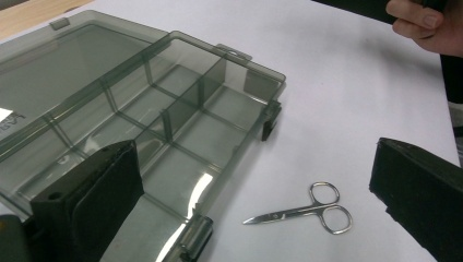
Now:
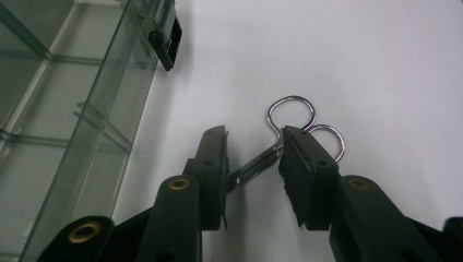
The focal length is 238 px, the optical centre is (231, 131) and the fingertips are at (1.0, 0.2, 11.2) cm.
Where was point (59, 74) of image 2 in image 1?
[203, 120]
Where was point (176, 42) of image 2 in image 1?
[272, 128]
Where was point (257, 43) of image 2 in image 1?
[316, 144]
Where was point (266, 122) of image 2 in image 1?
[308, 192]
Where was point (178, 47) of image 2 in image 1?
[272, 131]
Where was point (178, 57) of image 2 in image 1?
[270, 136]
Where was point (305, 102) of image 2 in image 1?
[334, 189]
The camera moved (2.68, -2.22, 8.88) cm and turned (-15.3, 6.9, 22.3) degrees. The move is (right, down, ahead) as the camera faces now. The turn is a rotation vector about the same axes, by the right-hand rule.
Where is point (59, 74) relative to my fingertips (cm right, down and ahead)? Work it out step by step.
Same point in image 1: (203, 120)
Lens distortion: small
With the camera's turn undone = (203, 120) rotated by (15.3, -6.9, -22.3) degrees = (157, 73)
Parallax in x = 157 - 59 = 98 px
Pixels from centre = 157 - 231 = -74 px
Depth = (focal length * move right - pixels from centre * move ahead) / parallax = (238 * 2.68 - (-74) * 8.88) / 98 = (637.84 - (-657.12)) / 98 = 1294.96 / 98 = 13.2 cm
Right of the camera ~ -9.7 cm
Down from the camera ~ -3.2 cm
Offset = (right, down, depth) - fingertips = (-9.7, -3.2, 13.2) - (1.0, 0.2, 11.2) = (-10.7, -3.4, 2.0) cm
If I closed now, would that point be between the fingertips? no
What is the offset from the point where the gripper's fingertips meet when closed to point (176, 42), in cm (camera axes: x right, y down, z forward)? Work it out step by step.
Same point in image 1: (272, 128)
Lens distortion: small
With the camera's turn undone = (272, 128) rotated by (15.3, -6.9, -22.3) degrees = (228, 54)
Parallax in x = 228 - 176 = 52 px
Pixels from centre = 228 - 231 = -3 px
Depth = (focal length * move right - pixels from centre * move ahead) / parallax = (238 * 2.68 - (-3) * 8.88) / 52 = (637.84 - (-26.64)) / 52 = 664.48 / 52 = 12.8 cm
Right of the camera = (x - centre x) * depth / focal length = (176 - 231) * 12.8 / 238 = -3.0 cm
Down from the camera = (y - centre y) * depth / focal length = (42 - 131) * 12.8 / 238 = -4.8 cm
Offset = (right, down, depth) - fingertips = (-3.0, -4.8, 12.8) - (1.0, 0.2, 11.2) = (-4.0, -5.0, 1.6) cm
If I closed now, would that point be between the fingertips? no
